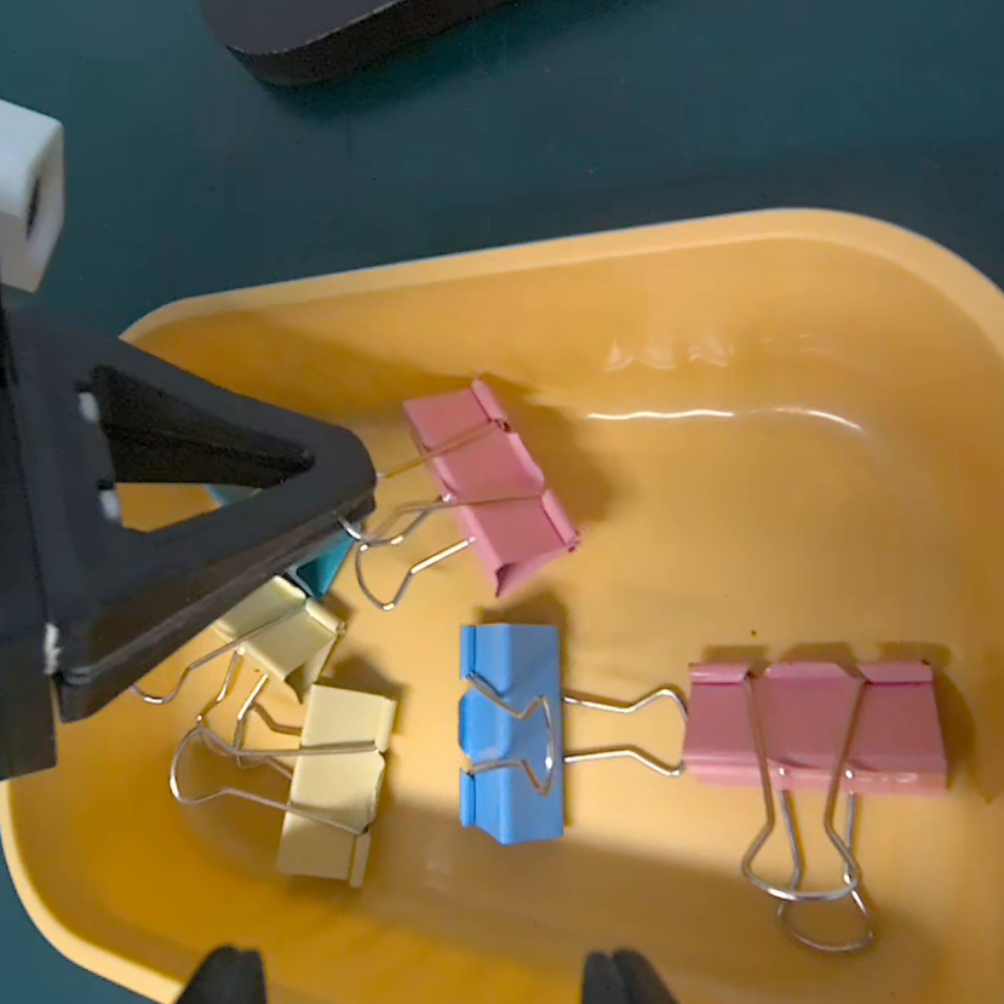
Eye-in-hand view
- With the gripper opened to 1.1 cm, will the blue clip near (512, 706) fit between the fingers? Write 1 for yes and 0 for no.
- 0
- Tell me the width of the pink clip near (488, 474) in the real world. [cm]
- about 2.4 cm
- Depth of the pink clip near (488, 474) from the viewer, in cm?
- about 22.1 cm
- Work out how long the pink clip near (488, 474) is. [cm]
- about 5.4 cm
- what is distance of the blue clip near (512, 706) to the camera
[cm]
- about 21.6 cm
